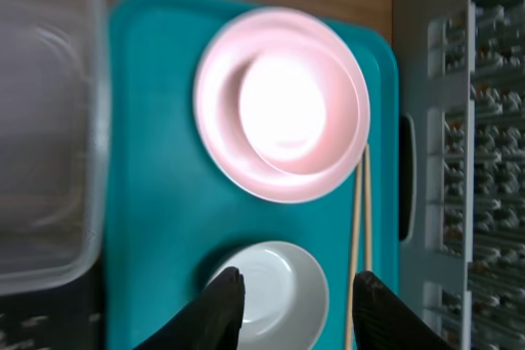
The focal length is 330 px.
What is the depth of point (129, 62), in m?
0.279
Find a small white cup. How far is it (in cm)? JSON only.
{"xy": [286, 285], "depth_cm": 33.9}
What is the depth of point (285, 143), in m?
0.336
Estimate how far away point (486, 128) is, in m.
0.470
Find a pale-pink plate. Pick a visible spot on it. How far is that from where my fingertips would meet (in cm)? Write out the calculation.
Where the fingertips would meet: pixel (296, 284), depth ≈ 9.5 cm
Pale-pink plate: pixel (286, 148), depth ≈ 33.6 cm
Ahead = object depth - fingertip depth = 33.6 - 9.5 = 24.1 cm
Right of the fingertips ≈ -1.3 cm
Down from the fingertips ≈ -5.2 cm
Total distance = √(ahead² + right² + down²) = √(24.1² + (-1.3)² + (-5.2)²) = 24.7 cm
